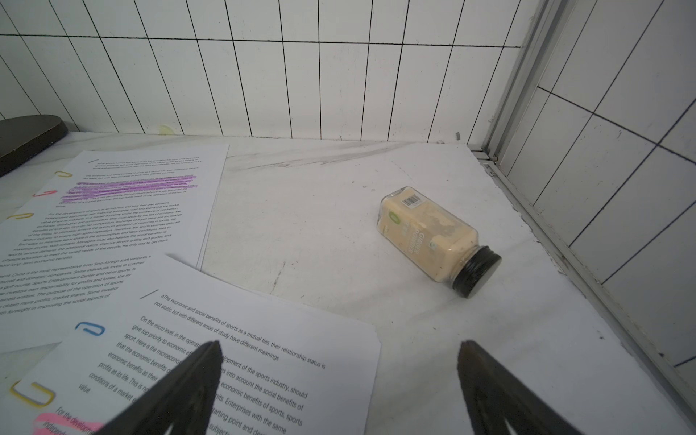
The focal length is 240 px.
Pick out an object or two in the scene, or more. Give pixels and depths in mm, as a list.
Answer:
- blue paperclip (89, 328): 186 mm
- spice jar (433, 237): 203 mm

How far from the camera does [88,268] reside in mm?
227

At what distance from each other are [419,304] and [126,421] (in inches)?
7.36

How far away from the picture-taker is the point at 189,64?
400mm

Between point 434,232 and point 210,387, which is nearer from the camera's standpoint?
point 210,387

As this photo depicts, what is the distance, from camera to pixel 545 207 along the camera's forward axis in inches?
13.42

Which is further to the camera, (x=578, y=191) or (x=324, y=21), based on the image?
(x=324, y=21)

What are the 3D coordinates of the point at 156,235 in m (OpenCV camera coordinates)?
(-0.194, 0.018, 0.260)

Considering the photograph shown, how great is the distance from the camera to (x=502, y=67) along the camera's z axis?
1.274ft

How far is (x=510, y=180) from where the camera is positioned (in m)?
0.413

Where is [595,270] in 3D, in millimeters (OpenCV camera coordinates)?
(286, 56, 270)

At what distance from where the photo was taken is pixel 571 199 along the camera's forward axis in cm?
30.3

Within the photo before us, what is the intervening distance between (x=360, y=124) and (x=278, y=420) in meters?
0.413

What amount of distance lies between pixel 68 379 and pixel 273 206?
20.4cm

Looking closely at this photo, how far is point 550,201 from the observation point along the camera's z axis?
0.335 metres

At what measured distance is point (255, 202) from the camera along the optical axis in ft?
0.998

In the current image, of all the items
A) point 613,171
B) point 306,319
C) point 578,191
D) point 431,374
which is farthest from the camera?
point 578,191

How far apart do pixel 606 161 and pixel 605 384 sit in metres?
0.223
